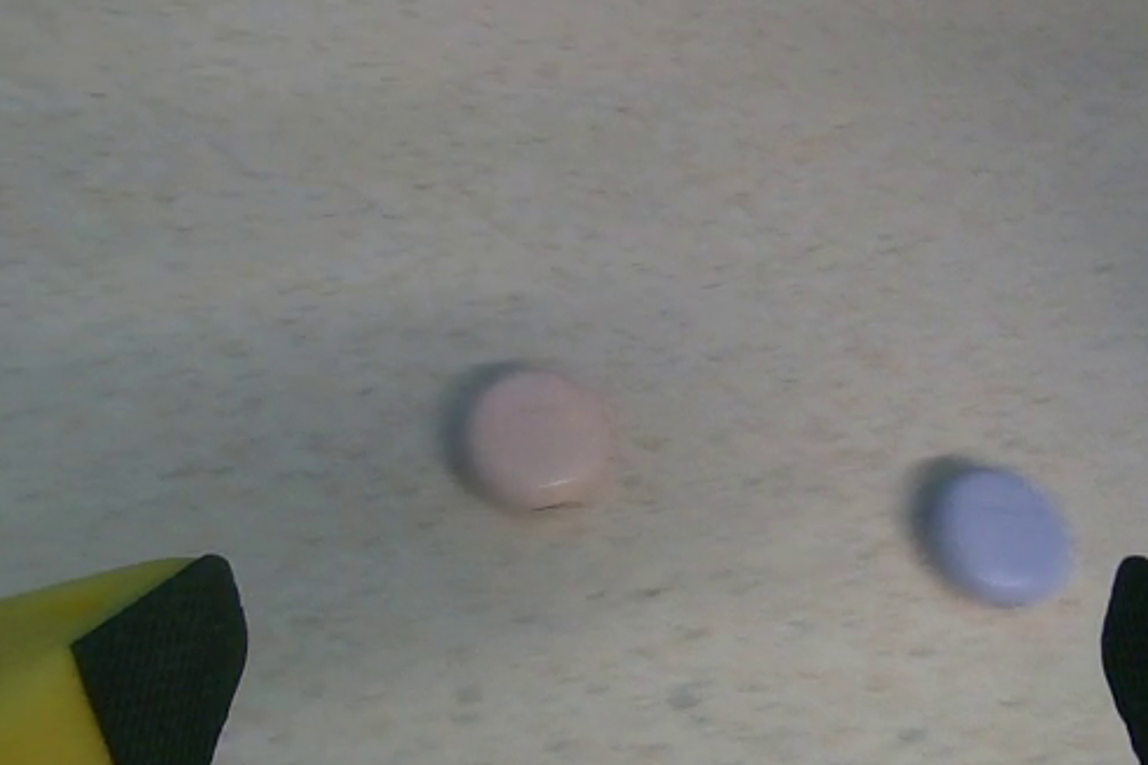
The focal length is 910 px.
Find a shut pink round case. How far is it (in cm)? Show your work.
Pixel: (537, 434)
Edges: (465, 439), (610, 439)
Size in the image = 610 - 465 = 145 px
Actual size: about 4.7 cm
Distance from the camera = focal length * actual size / size in the image = 910 * 4.7 / 145 = 29.5 cm
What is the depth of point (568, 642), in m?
0.277
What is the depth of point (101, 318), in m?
0.310
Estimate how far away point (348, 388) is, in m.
0.313
